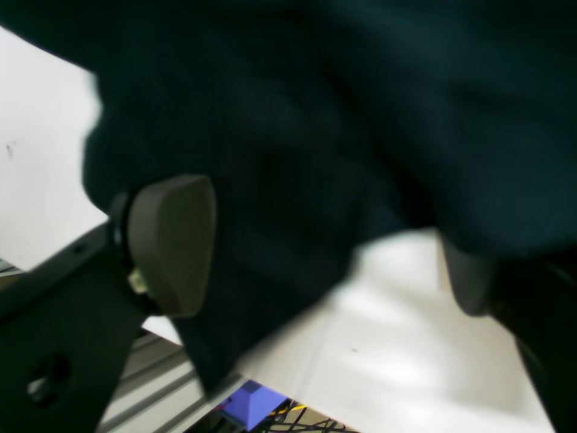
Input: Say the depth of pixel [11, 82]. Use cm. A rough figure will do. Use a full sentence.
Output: Pixel [11, 82] lies at roughly 27 centimeters from the camera.
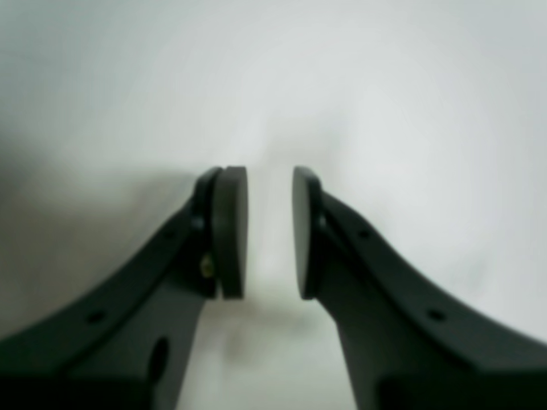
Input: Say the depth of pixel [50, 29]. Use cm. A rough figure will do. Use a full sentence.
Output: Pixel [50, 29] lies at roughly 17 centimeters from the camera.
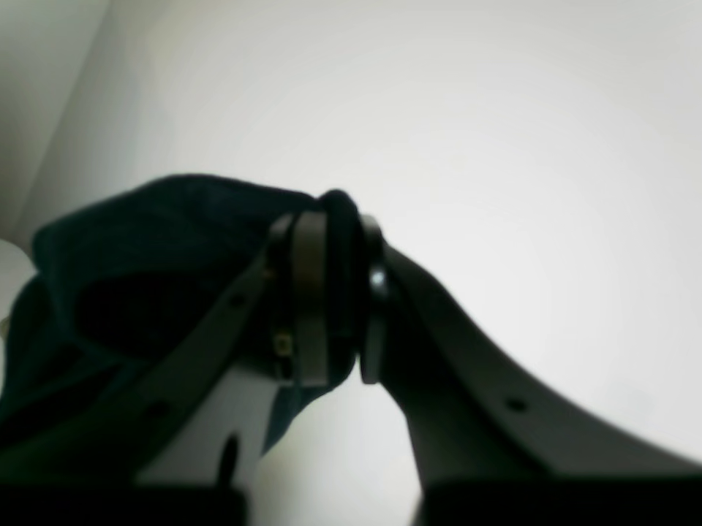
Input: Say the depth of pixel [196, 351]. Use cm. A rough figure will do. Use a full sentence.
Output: Pixel [196, 351] lies at roughly 7 centimeters from the camera.
